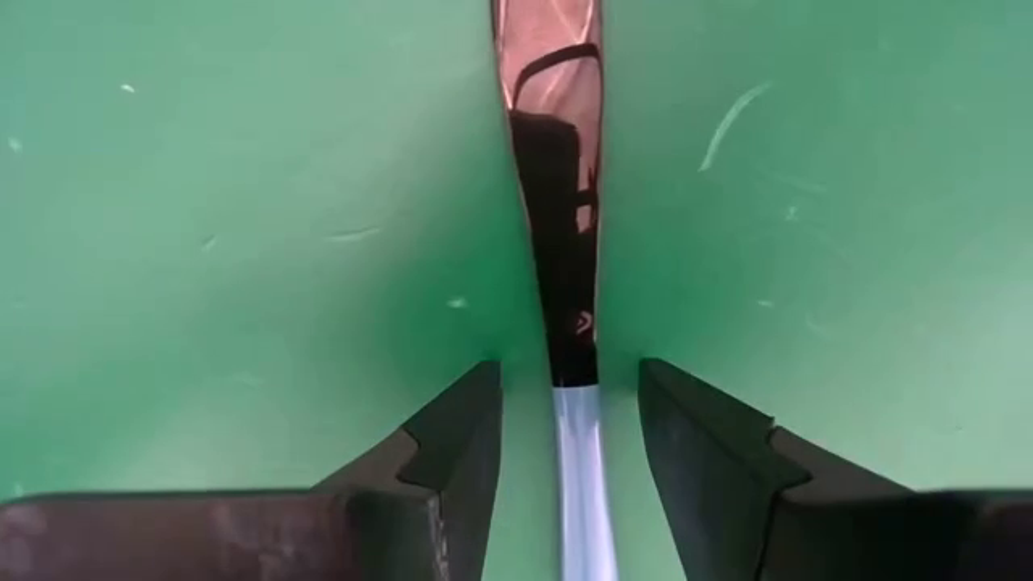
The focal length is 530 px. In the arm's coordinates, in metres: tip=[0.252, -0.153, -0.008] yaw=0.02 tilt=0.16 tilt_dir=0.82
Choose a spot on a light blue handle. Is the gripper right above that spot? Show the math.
Light blue handle: pixel (577, 483)
Where the gripper would land: (569, 387)
Error right in the picture ≈ 0.002 m
Error up in the picture ≈ -0.020 m
Picture right, in the arm's axes = (cos(yaw), sin(yaw)) = (cos(0.02), sin(0.02)) = (1.000, 0.020)
Picture up, in the arm's axes = (-sin(yaw), cos(yaw)) = (-0.020, 1.000)
Move = error right × picture right + error up × picture up = 0.002 × (1.000, 0.020) + (-0.020) × (-0.020, 1.000) = (0.002, -0.020) m
Goal = tip + move = (0.252, -0.153) + (0.002, -0.020) = (0.254, -0.173) m
Distance to move = √(0.002² + (-0.020)²) = 0.02010 m
Lined up (within 0.02 m)? 0.02010 ≥ 0.02, so no
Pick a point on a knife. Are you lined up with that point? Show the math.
Knife: pixel (554, 210)
Where the gripper would land: (569, 387)
Error right in the picture ≈ -0.004 m
Error up in the picture ≈ 0.036 m
Picture right, in the arm's axes = (cos(yaw), sin(yaw)) = (cos(0.02), sin(0.02)) = (1.000, 0.020)
Picture up, in the arm's axes = (-sin(yaw), cos(yaw)) = (-0.020, 1.000)
Move = error right × picture right + error up × picture up = -0.004 × (1.000, 0.020) + 0.036 × (-0.020, 1.000) = (-0.005, 0.036) m
Goal = tip + move = (0.252, -0.153) + (-0.005, 0.036) = (0.247, -0.117) m
Distance to move = √((-0.005)² + 0.036²) = 0.036 m
Lined up (within 0.02 m)? 0.036 ≥ 0.02, so no
